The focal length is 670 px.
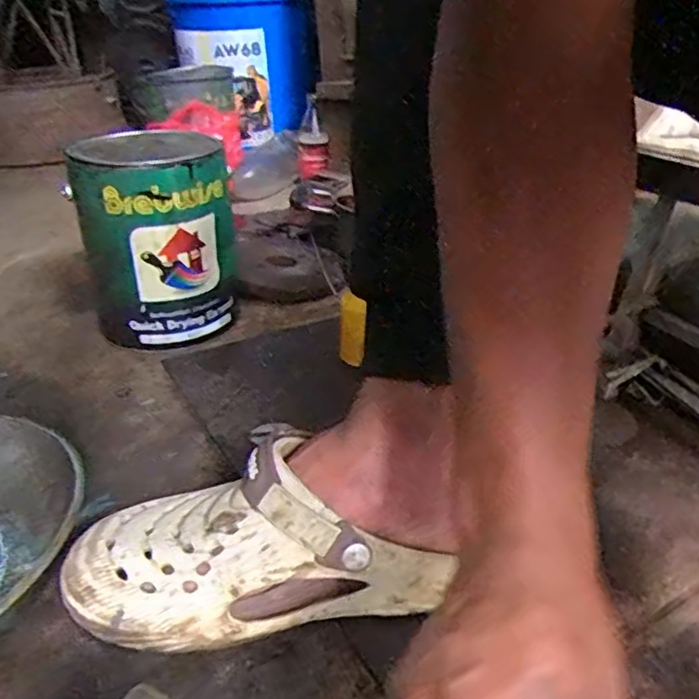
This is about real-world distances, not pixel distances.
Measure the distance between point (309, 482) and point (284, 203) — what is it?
43.10 inches

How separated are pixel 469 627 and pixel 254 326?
63.6 cm

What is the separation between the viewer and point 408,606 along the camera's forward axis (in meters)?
0.40

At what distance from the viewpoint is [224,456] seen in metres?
0.58

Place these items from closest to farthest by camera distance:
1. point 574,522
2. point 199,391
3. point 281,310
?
point 574,522 < point 199,391 < point 281,310

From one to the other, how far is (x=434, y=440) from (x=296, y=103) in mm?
1240

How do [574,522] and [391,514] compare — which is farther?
[391,514]

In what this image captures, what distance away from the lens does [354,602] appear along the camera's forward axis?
0.40m

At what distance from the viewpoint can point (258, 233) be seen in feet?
3.50

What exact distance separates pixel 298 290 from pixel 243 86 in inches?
28.89

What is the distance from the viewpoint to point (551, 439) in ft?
0.88

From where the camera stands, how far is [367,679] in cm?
38.2

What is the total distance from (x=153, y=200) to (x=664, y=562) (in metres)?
0.57

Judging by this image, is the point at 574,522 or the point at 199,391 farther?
the point at 199,391

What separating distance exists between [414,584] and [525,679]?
0.18 m

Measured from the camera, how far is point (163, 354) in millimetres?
767

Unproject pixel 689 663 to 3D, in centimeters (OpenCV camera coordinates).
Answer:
(19.5, 18.0, 38.6)

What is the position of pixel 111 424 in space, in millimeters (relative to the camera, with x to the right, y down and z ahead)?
(-228, 71, 641)

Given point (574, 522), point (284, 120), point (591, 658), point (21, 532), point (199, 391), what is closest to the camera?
point (591, 658)

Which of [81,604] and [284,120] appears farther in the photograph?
[284,120]

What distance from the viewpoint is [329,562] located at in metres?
0.38

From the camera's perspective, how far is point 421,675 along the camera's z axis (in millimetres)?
235

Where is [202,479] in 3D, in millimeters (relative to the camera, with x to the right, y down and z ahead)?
(-124, 110, 567)
